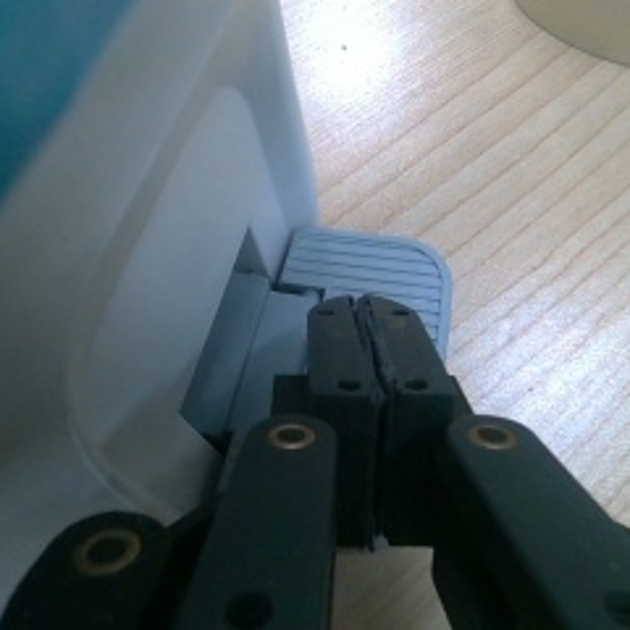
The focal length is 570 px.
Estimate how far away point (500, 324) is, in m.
0.126
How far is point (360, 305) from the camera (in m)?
0.101
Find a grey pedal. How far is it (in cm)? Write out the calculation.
Pixel: (368, 263)
Edges: (293, 240), (450, 305)
Apparent size = sqrt((450 - 293)^2 + (305 - 240)^2) = 170 px
Physical size ≈ 3.8 cm
Distance = focal length * physical size / apparent size = 570 * 3.8 / 170 = 12.7 cm
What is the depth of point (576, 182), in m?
0.141
